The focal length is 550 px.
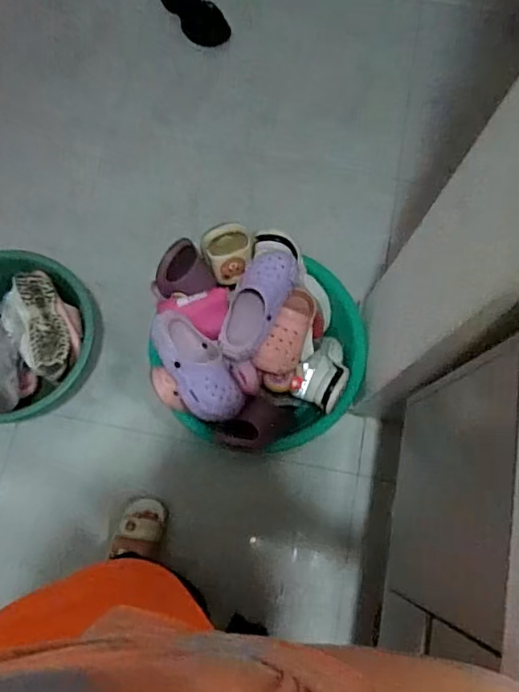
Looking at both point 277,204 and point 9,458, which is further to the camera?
point 277,204

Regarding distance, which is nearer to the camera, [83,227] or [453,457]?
[453,457]

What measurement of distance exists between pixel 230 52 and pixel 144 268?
80.5 centimetres

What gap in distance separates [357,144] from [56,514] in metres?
1.348

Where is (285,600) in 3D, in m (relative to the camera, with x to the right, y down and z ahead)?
(0.060, 0.581, 1.252)

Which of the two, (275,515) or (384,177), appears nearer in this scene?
(275,515)

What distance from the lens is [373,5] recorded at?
161.0 cm

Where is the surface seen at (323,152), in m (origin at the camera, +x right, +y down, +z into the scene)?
(0.193, -0.585, 1.651)

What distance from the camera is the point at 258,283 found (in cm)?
109.0

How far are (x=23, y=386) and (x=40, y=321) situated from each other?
19.7cm

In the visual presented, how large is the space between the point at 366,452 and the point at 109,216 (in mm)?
1017

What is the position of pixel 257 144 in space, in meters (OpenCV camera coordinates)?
(-0.006, -0.608, 1.648)

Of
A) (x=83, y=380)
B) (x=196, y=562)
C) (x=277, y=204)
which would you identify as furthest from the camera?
(x=277, y=204)

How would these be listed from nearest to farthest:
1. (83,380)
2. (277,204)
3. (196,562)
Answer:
1. (196,562)
2. (83,380)
3. (277,204)

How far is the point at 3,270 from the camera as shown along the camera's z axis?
1.434 m

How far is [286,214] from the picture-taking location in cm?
165.2

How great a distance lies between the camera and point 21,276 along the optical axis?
52.30 inches

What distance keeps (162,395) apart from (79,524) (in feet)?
1.789

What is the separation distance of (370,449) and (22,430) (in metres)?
0.881

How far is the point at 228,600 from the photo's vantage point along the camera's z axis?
1264 mm

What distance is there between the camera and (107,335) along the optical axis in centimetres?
148.2

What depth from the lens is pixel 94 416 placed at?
4.797 feet

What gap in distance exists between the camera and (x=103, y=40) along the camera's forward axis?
1.858 m
